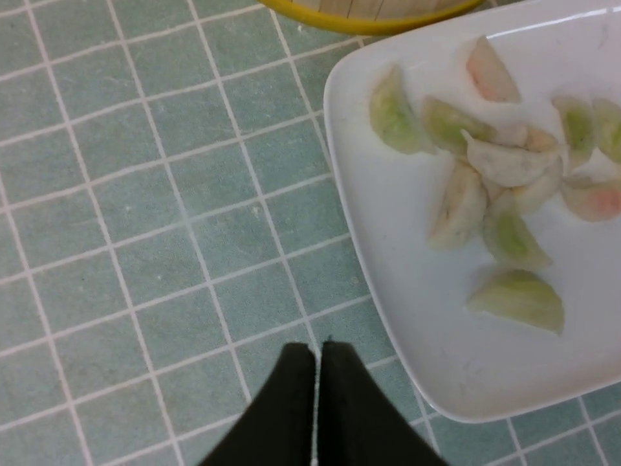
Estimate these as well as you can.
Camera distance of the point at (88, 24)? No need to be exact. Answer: About 14 in
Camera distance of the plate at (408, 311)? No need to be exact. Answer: About 14 in
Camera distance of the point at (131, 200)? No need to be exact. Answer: About 14 in
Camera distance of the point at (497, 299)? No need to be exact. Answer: About 14 in
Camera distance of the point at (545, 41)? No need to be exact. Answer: About 15 in
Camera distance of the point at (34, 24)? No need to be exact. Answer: About 14 in
